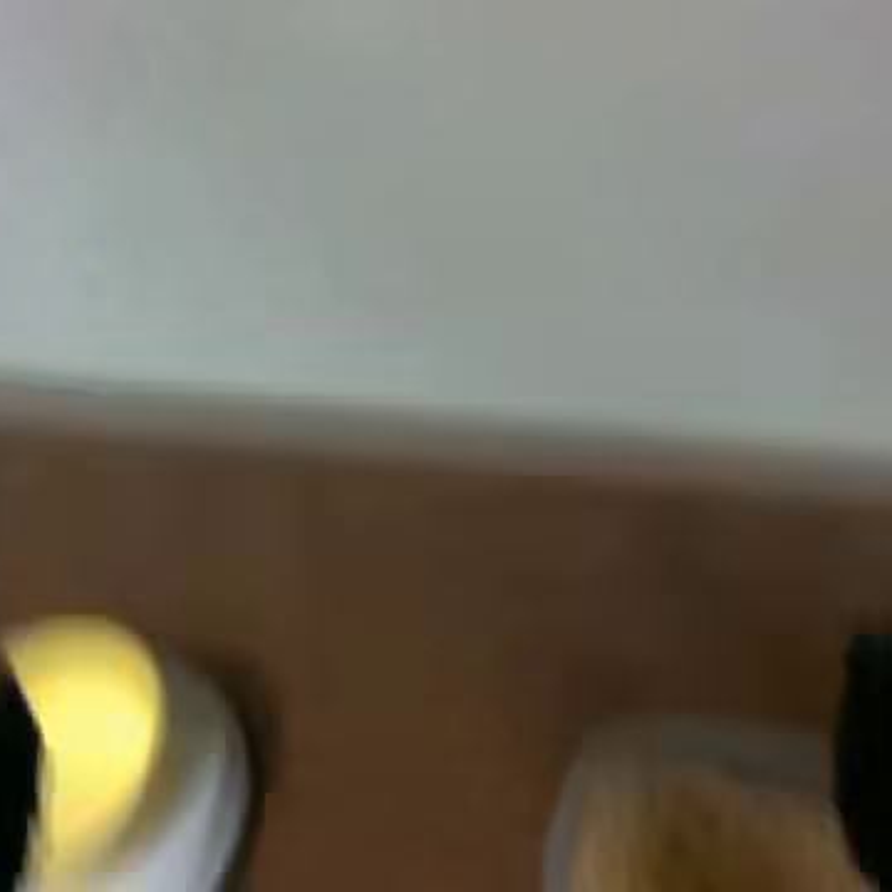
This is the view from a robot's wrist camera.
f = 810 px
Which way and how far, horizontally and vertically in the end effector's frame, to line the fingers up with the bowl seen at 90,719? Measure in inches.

left: 6.0 in and down: 7.9 in

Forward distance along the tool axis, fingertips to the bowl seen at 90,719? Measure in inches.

8.3 in

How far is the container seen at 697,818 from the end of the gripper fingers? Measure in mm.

273 mm

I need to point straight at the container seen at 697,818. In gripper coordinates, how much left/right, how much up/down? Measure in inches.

right: 4.3 in and down: 7.7 in

